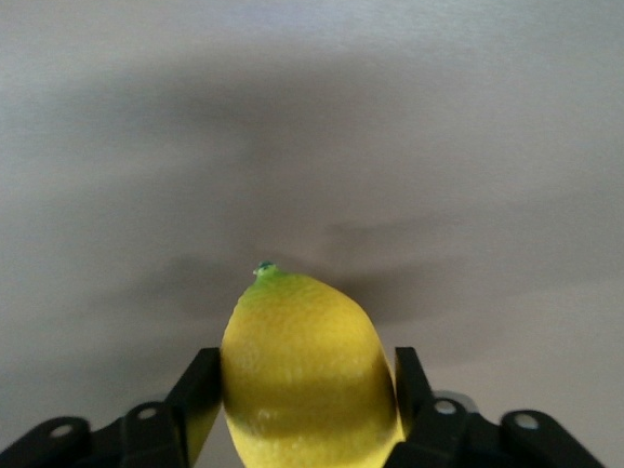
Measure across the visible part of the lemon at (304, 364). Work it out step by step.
True size ≈ 5.8 cm
Endpoints: (222, 364), (387, 364)
Size in the image = 387 - 222 = 165 px
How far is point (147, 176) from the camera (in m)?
0.174
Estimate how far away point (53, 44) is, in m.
0.156
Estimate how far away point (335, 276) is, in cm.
19.1
